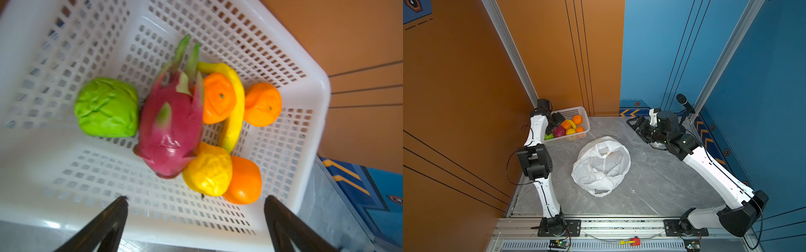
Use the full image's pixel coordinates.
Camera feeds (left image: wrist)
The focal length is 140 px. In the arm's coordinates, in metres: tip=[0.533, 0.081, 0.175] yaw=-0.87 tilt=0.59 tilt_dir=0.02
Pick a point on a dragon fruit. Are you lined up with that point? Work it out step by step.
Dragon fruit: at (170, 130)
Going straight down, the gripper lands at: (170, 170)
Gap right in the image ≈ -0.002 m
Gap up in the image ≈ 0.042 m
Image right, in the arm's axes = (cos(yaw), sin(yaw)) = (cos(-0.87), sin(-0.87)) = (0.645, -0.764)
Image up, in the arm's axes = (-sin(yaw), cos(yaw)) = (0.764, 0.645)
Move = gap right × image right + gap up × image up = -0.002 × (0.645, -0.764) + 0.042 × (0.764, 0.645) = (0.031, 0.029) m
Target = tip + move = (0.533, 0.081) + (0.031, 0.029) = (0.564, 0.110) m
Length of the move = √(0.031² + 0.029²) = 0.042 m
Lined up (within 0.02 m)? 0.042 ≥ 0.02, so no
